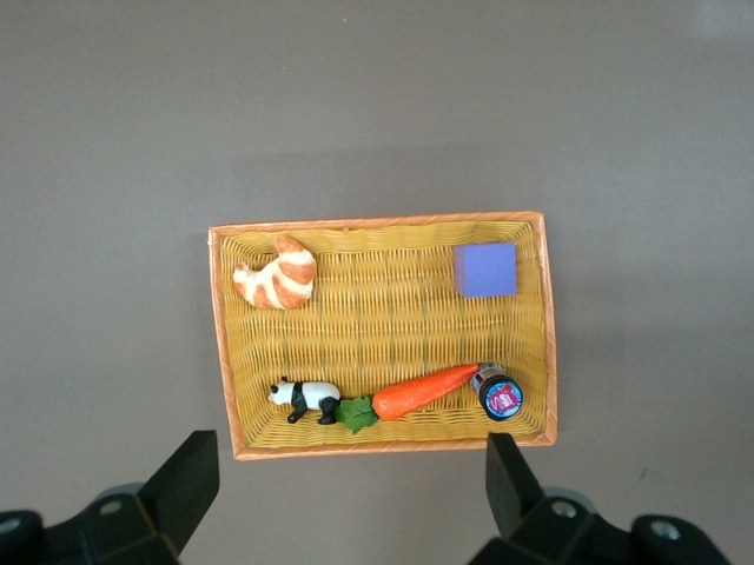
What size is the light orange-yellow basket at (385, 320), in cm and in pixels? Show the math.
Physical size: about 39.8 cm
Endpoints: (218, 343), (554, 326)
Size in the image = sqrt((554 - 218)^2 + (343 - 326)^2) = 336 px
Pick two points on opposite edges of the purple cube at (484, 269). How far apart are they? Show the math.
Physical size: about 6.2 cm
Endpoints: (483, 243), (487, 296)
Size in the image = sqrt((487 - 483)^2 + (296 - 243)^2) = 53 px
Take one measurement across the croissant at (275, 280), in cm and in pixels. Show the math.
Physical size: about 9.7 cm
Endpoints: (247, 300), (311, 255)
Size in the image = sqrt((311 - 247)^2 + (300 - 255)^2) = 78 px
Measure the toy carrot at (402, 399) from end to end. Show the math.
Physical size: about 17.7 cm
Endpoints: (338, 420), (471, 378)
Size in the image = sqrt((471 - 338)^2 + (420 - 378)^2) = 139 px
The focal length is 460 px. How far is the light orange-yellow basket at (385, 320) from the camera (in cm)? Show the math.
Distance = focal length * physical size / size in the image = 460 * 39.8 / 336 = 54.5 cm
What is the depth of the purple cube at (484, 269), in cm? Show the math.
Distance = focal length * physical size / size in the image = 460 * 6.2 / 53 = 53.8 cm
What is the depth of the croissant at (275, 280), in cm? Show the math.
Distance = focal length * physical size / size in the image = 460 * 9.7 / 78 = 57.2 cm
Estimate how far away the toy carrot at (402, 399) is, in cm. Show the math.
Distance = focal length * physical size / size in the image = 460 * 17.7 / 139 = 58.6 cm
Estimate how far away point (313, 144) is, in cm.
58.9
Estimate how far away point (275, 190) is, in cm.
59.4
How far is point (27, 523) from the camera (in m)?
0.097
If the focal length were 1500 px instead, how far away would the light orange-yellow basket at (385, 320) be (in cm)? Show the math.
Distance = focal length * physical size / size in the image = 1500 * 39.8 / 336 = 177.7 cm
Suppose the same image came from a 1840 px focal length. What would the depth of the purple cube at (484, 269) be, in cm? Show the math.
Distance = focal length * physical size / size in the image = 1840 * 6.2 / 53 = 215.2 cm
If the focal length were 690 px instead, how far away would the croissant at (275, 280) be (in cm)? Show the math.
Distance = focal length * physical size / size in the image = 690 * 9.7 / 78 = 85.8 cm
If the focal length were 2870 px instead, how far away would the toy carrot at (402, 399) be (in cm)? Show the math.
Distance = focal length * physical size / size in the image = 2870 * 17.7 / 139 = 365.5 cm
